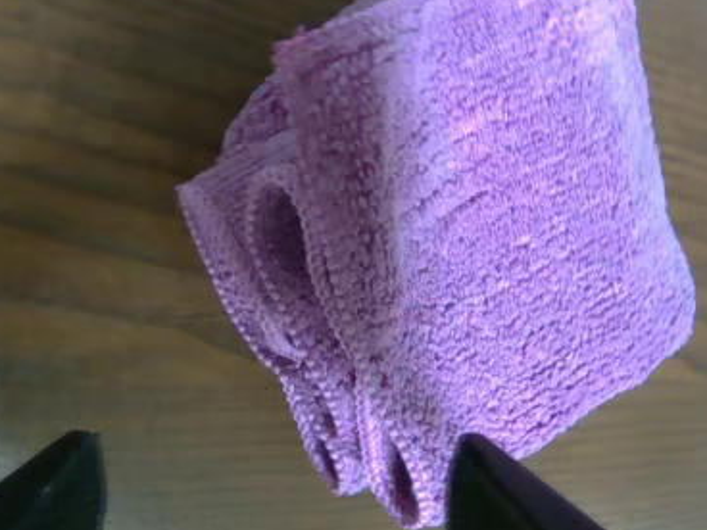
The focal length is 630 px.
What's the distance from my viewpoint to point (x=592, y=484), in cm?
24 cm
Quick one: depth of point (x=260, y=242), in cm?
13 cm
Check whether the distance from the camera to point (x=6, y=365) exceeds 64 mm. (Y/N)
Y
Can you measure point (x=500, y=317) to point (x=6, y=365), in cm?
12 cm
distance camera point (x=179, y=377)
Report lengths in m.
0.16 m
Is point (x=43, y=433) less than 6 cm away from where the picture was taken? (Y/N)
N
